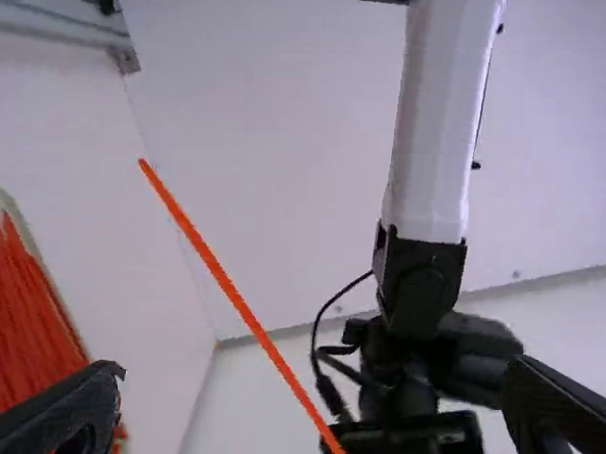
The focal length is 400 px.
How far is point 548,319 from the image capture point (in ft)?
2.678

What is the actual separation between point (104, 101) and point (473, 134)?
0.636m

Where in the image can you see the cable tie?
[239,303]

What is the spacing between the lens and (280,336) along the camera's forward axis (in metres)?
0.967

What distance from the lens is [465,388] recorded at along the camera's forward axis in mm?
312

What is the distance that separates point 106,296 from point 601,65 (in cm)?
97.2

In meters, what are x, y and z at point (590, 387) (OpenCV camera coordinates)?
(0.479, 0.267, 0.647)

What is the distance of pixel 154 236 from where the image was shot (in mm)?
764

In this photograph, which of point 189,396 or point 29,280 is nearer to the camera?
point 29,280

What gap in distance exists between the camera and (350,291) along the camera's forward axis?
3.070 feet

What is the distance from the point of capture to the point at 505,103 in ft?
2.591

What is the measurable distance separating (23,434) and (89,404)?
0.70 inches

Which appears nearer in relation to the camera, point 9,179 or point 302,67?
point 9,179

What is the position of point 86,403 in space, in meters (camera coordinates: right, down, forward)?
(-0.045, 0.036, 0.082)

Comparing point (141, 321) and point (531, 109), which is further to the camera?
point (531, 109)

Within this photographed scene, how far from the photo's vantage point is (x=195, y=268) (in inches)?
36.00

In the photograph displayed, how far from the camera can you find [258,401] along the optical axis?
790 millimetres

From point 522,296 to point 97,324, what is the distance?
0.864m
